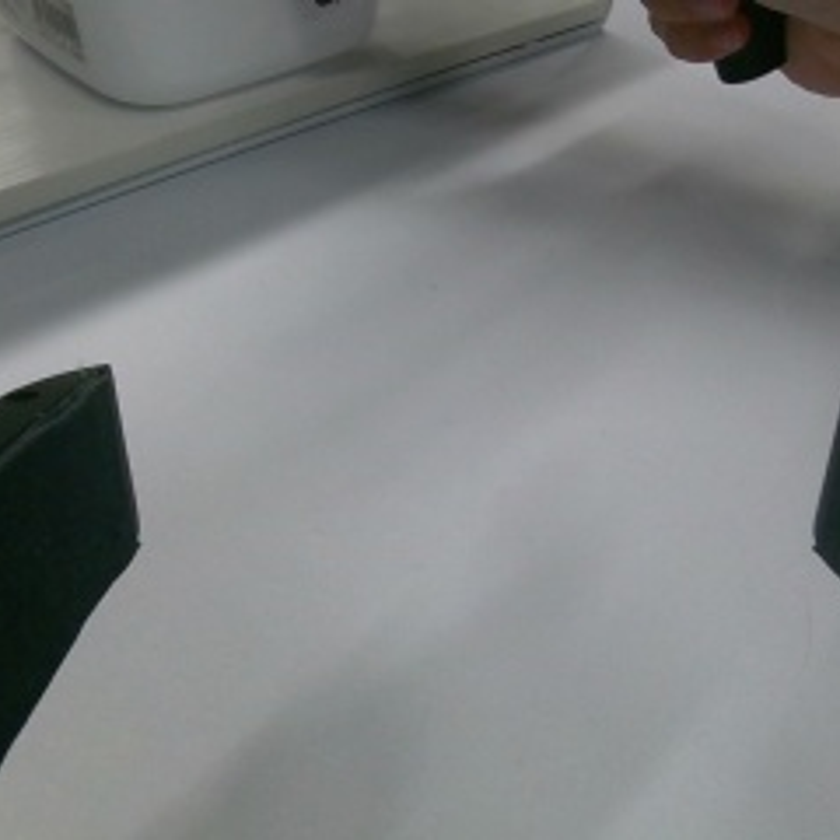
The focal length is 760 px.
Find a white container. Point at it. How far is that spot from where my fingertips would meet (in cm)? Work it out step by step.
Where the fingertips would meet: at (491, 434), depth: about 11.2 cm
White container: at (152, 50), depth: about 23.9 cm
Ahead = object depth - fingertip depth = 23.9 - 11.2 = 12.7 cm
Right of the fingertips: about -9.6 cm
Down from the fingertips: about -11.9 cm
Total distance = sqrt(ahead^2 + right^2 + down^2) = sqrt(12.7^2 + (-9.6)^2 + (-11.9)^2) = 19.9 cm
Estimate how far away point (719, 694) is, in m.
0.150
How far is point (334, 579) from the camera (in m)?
0.159
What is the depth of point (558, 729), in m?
0.142
